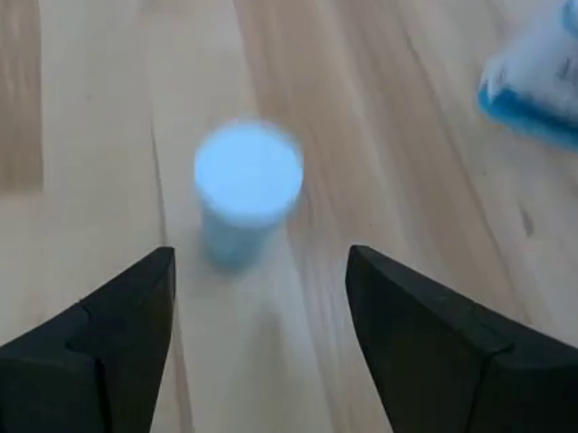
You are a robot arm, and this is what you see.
How far the fingers are from the white bottle seen at x=567, y=82? [centimeters] 13.4
